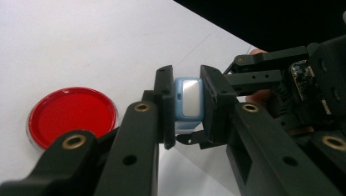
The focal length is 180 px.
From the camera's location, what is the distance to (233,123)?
0.271 feet

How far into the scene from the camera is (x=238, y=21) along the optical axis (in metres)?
0.60

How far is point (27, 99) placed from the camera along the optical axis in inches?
7.34

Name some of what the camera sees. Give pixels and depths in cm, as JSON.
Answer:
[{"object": "small blue-and-white block", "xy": [187, 104], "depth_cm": 10.2}]

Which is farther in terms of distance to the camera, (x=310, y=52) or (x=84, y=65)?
(x=84, y=65)

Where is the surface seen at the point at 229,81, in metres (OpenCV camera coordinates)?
(0.046, -0.013, 0.144)

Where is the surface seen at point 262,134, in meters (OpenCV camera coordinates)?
(0.032, 0.013, 0.063)

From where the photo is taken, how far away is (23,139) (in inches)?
6.41

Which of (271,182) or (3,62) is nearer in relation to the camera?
(271,182)

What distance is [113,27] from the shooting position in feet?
1.02

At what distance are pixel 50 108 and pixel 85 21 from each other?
18.3 centimetres

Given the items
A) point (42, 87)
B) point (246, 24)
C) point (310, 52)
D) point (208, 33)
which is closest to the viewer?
point (310, 52)

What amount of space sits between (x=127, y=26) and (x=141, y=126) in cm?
30.3

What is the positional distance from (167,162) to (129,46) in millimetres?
192

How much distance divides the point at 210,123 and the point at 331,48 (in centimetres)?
8.4

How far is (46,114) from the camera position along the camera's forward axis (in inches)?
6.69

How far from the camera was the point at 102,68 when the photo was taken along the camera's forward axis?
24.5 cm

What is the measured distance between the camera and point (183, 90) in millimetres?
103
